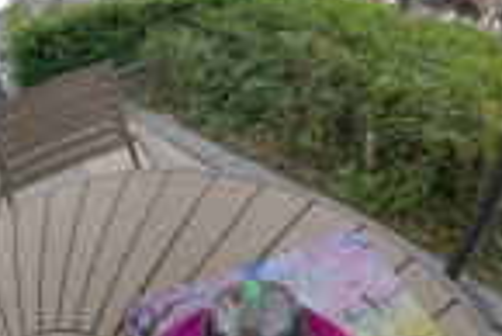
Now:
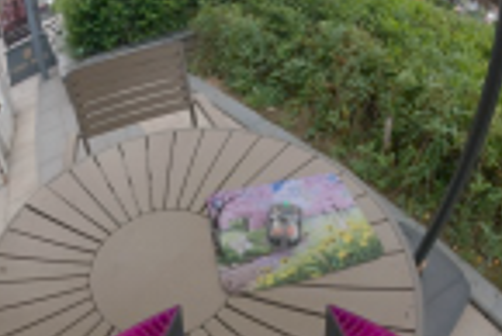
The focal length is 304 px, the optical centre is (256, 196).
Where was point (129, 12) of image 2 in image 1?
[76, 46]
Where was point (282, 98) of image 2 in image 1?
[243, 125]
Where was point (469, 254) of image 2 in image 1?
[480, 273]
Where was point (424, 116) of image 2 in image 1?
[412, 123]
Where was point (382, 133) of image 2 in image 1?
[363, 150]
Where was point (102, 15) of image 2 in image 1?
[47, 52]
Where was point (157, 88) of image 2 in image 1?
[85, 123]
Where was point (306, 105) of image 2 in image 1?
[271, 129]
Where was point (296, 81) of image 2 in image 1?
[257, 103]
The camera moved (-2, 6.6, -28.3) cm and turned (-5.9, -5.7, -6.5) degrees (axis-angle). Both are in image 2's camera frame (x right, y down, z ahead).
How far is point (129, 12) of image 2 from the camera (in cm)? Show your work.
In image 1: (76, 46)
Lens distortion: too large to triangulate
Depth by eye ≈ 274.5 cm
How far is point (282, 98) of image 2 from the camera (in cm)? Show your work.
In image 1: (243, 125)
Lens distortion: small
Corrected for the turn = (243, 125) rotated by (5.9, 5.7, 6.5) degrees = (284, 92)
Parallax in y = 92 - 98 = -6 px, too small to triangulate
Depth by eye ≈ 234.6 cm
